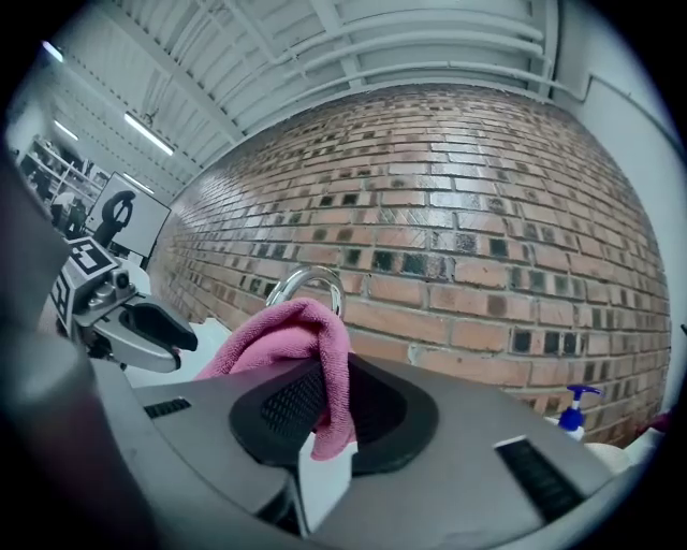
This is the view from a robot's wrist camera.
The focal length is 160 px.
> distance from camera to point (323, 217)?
18.1 in
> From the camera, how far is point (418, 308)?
11.5 in
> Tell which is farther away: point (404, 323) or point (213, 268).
Point (213, 268)
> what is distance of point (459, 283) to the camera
10.9 in
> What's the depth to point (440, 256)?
12.1 in
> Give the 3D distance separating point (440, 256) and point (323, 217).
12.9 in
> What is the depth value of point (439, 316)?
10.8 in
